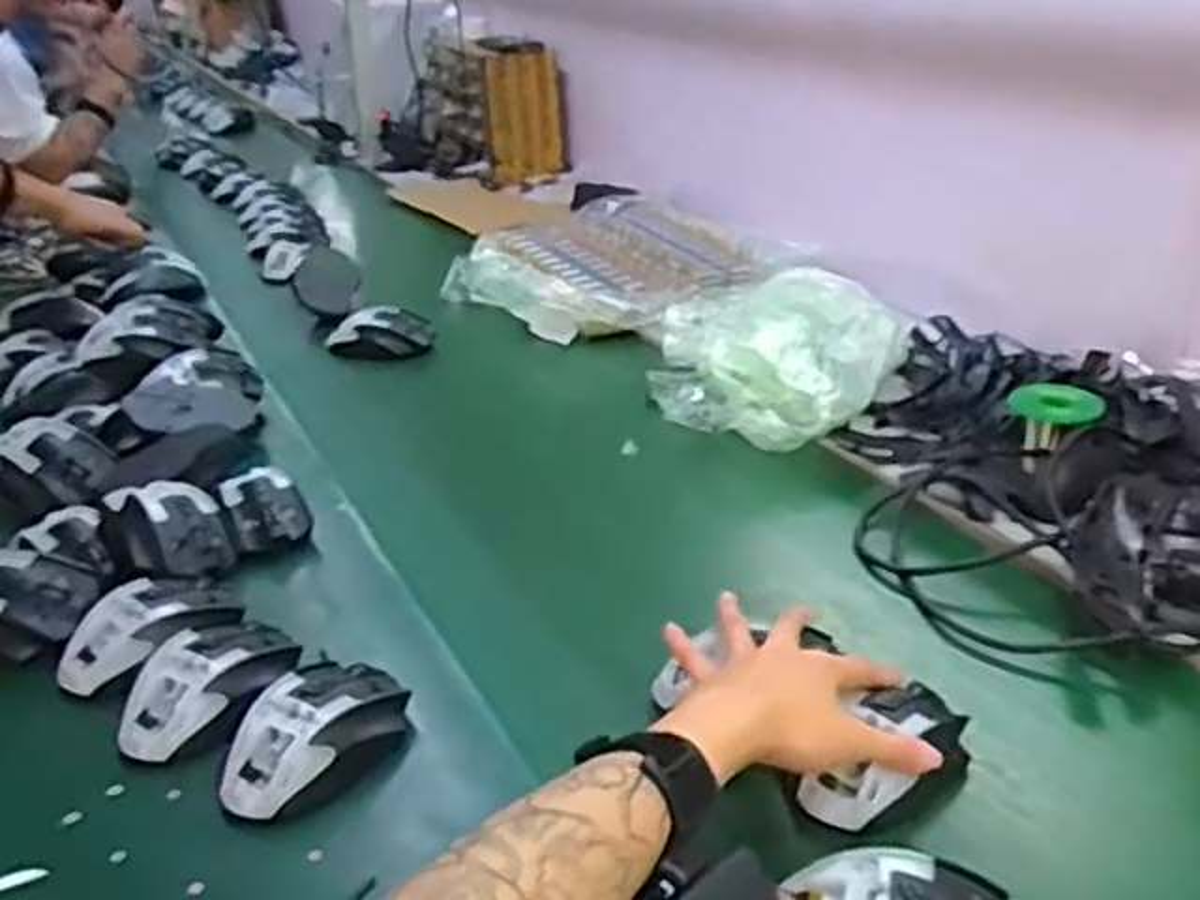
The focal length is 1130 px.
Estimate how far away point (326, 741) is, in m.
0.60
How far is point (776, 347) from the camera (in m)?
1.03
